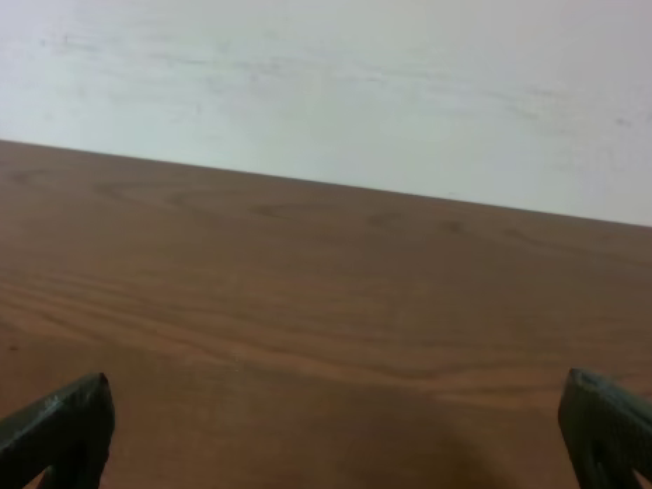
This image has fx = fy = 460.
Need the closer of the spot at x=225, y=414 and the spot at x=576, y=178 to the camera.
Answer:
spot at x=225, y=414
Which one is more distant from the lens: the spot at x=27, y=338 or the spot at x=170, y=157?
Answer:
spot at x=170, y=157
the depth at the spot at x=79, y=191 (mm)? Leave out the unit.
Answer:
532
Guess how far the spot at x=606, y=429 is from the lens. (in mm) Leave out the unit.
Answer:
80
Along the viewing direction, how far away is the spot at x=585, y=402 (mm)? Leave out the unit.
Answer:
86
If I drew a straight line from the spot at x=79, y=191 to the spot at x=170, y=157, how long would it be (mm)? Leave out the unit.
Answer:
129
